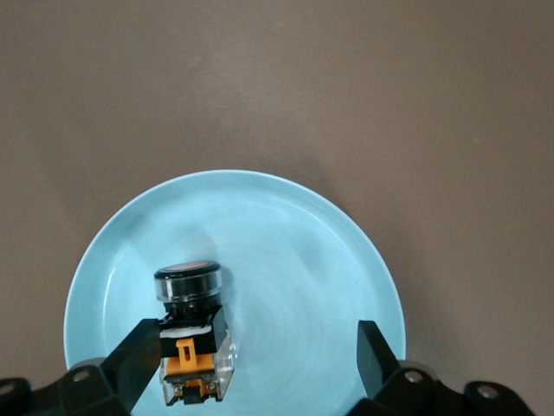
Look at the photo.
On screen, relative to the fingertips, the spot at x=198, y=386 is lower.
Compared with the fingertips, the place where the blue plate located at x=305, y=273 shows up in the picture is higher.
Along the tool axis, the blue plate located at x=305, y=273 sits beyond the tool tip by 3 centimetres.
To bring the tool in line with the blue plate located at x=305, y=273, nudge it right.
